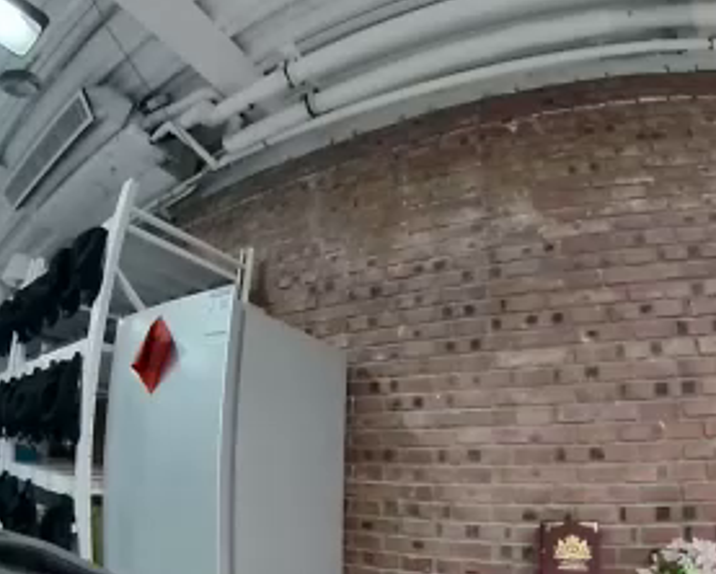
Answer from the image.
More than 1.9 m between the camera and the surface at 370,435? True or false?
False

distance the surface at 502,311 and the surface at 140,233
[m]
I get 1.28 m.

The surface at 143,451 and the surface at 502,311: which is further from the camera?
I'd go with the surface at 502,311.

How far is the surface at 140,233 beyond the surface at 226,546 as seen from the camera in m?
The surface at 140,233 sits 0.66 m further back.

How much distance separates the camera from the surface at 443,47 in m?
The camera is 1.40 m from the surface at 443,47.

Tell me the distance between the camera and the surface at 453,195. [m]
About 1.48 m.

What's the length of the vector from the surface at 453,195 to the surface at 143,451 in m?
Straight line: 1.33 m.

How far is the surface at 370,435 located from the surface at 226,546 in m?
Best guess: 0.66 m.

